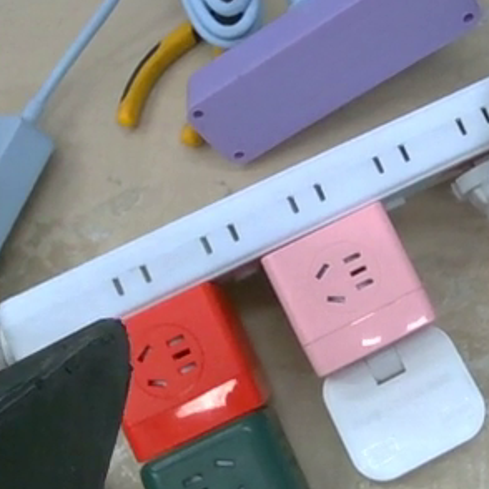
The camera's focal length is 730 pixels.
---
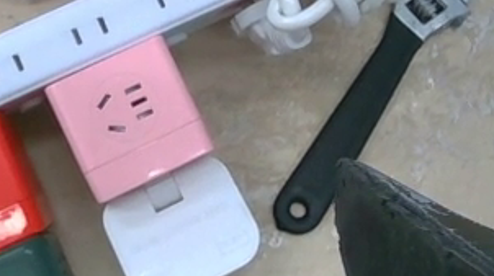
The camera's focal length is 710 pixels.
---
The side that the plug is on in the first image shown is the right.
